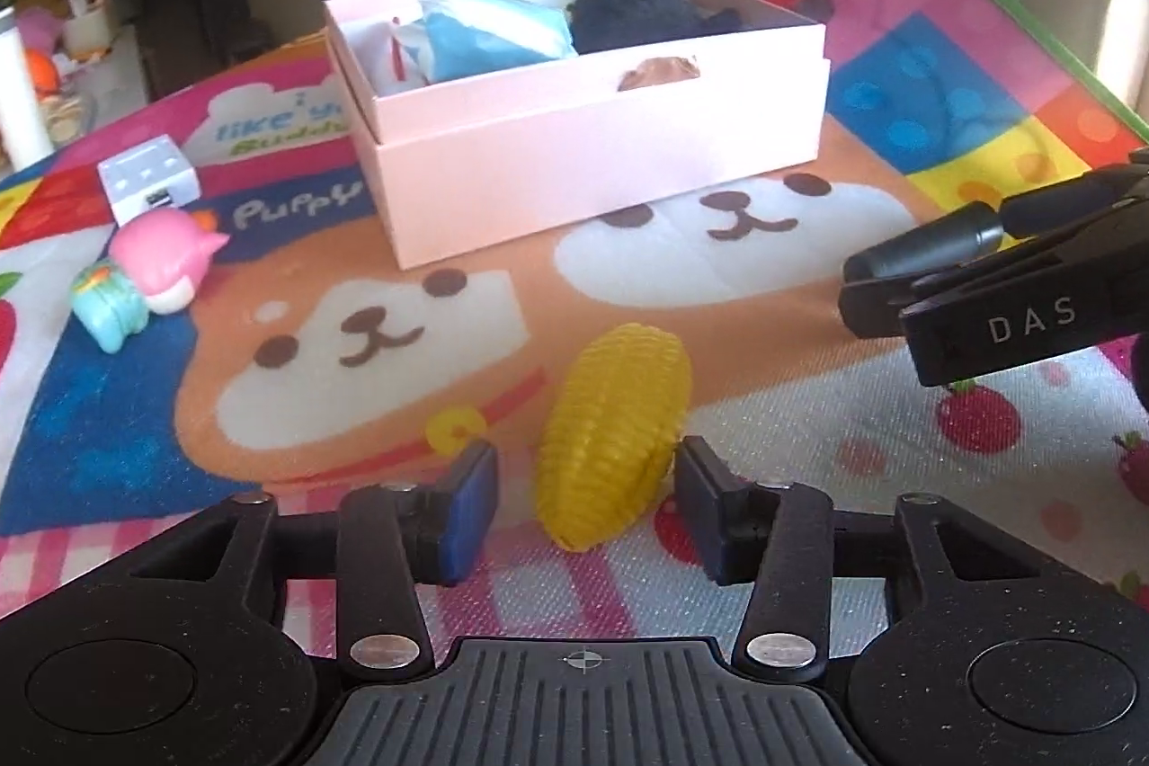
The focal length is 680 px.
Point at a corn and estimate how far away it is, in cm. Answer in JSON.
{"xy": [607, 444], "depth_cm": 13.6}
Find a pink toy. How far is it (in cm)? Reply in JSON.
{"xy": [163, 249], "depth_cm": 21.6}
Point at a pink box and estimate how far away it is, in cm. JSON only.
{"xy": [467, 164], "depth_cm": 23.3}
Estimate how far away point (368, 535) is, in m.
0.084
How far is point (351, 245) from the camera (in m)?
0.263
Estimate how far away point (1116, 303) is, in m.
0.108
